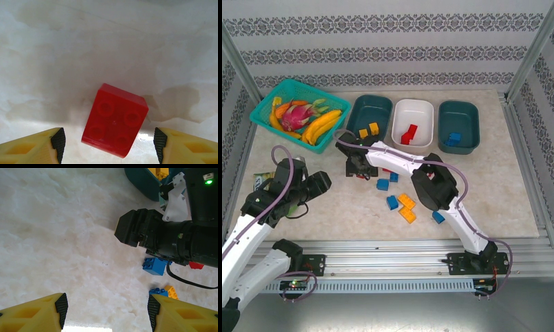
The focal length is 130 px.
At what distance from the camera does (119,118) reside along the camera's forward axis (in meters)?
0.078

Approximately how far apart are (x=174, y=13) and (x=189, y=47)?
24 mm

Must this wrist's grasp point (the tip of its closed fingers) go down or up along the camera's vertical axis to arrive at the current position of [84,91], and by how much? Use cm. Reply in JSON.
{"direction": "up", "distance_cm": 3.0}

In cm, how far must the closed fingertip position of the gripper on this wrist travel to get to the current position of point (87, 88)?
3.6

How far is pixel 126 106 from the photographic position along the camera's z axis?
7.7cm

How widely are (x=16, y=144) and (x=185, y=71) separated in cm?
10.7

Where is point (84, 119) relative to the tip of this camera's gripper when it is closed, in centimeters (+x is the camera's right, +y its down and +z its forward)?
(-2.0, -0.8, 1.0)

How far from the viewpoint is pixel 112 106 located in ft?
0.250

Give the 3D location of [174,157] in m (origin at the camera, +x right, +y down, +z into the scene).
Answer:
(0.033, 0.037, 0.066)

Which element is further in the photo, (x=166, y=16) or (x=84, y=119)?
(x=84, y=119)

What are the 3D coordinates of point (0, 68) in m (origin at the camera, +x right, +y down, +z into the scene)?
(-0.084, -0.011, 0.102)

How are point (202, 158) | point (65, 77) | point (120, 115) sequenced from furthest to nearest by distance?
point (65, 77) → point (120, 115) → point (202, 158)

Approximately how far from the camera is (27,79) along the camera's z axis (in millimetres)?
102

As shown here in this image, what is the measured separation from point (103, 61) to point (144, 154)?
0.078 meters

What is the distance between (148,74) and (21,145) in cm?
8.5

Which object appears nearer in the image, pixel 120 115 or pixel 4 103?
pixel 120 115

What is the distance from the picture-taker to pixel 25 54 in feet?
0.321

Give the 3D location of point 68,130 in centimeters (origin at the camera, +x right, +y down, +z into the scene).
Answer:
(-3.3, 3.8, 10.7)

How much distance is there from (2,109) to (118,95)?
0.100m

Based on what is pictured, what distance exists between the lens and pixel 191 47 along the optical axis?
0.085m

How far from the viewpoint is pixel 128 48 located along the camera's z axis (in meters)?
0.089

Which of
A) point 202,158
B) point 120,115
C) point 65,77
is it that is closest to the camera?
point 202,158

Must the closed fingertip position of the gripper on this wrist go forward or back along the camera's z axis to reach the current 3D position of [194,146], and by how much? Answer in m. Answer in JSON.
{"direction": "back", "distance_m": 0.023}

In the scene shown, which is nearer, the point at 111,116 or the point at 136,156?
the point at 111,116

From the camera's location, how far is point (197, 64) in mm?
86

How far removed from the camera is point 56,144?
79 mm
